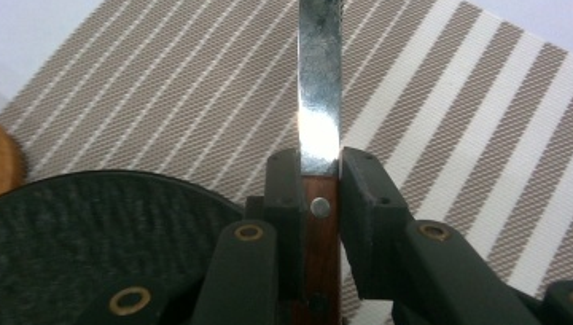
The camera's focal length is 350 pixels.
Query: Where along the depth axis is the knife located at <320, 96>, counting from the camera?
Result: roughly 9.4 cm
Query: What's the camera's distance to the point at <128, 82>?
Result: roughly 17.6 cm
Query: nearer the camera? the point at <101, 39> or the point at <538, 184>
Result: the point at <538, 184>
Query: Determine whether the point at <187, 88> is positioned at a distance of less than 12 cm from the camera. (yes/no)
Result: no
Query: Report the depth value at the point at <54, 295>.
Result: roughly 13.8 cm
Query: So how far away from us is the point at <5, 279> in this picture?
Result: roughly 13.8 cm
